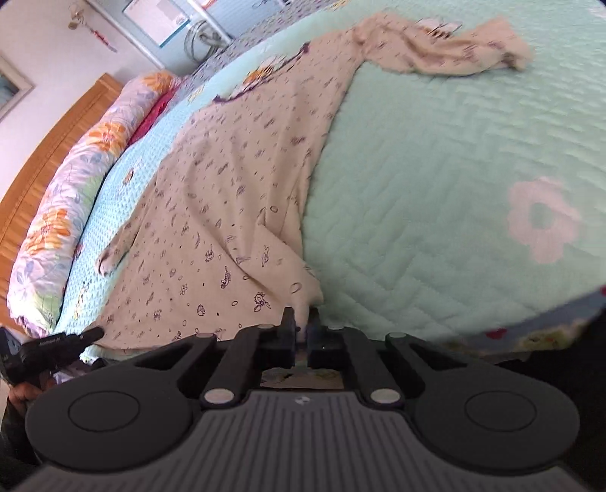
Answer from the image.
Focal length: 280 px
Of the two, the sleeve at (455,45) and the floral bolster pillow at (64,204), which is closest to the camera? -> sleeve
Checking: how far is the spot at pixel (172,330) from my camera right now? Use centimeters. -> 24.6
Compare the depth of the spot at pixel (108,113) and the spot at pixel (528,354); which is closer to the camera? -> spot at pixel (528,354)
